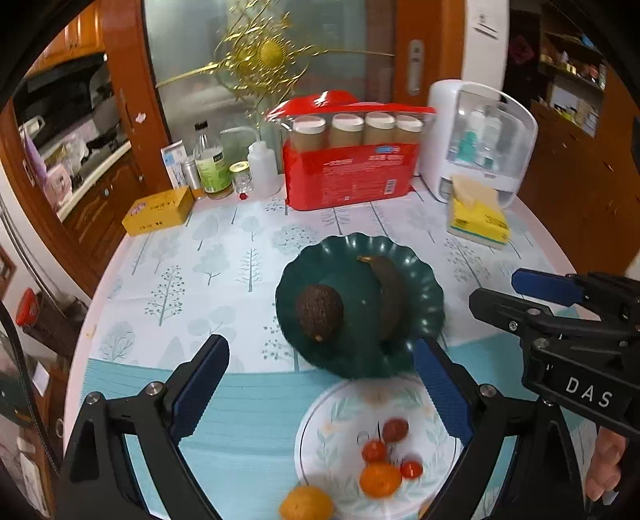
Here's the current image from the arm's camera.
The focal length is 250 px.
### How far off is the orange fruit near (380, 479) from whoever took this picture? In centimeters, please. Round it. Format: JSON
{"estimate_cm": 18}

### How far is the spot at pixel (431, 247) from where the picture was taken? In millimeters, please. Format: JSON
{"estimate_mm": 427}

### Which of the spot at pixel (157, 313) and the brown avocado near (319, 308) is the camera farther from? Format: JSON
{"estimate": "spot at pixel (157, 313)"}

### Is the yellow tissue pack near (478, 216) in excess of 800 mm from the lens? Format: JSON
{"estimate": false}

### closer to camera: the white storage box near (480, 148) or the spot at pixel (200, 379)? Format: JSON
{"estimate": "spot at pixel (200, 379)"}

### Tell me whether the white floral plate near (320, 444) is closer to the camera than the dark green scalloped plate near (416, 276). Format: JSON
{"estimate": true}

